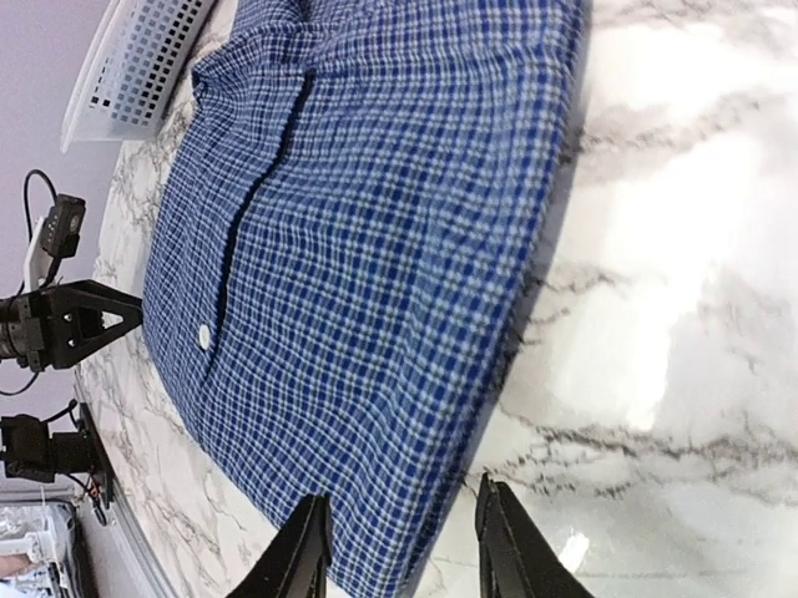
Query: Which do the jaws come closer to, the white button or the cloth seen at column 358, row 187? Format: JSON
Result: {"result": "cloth"}
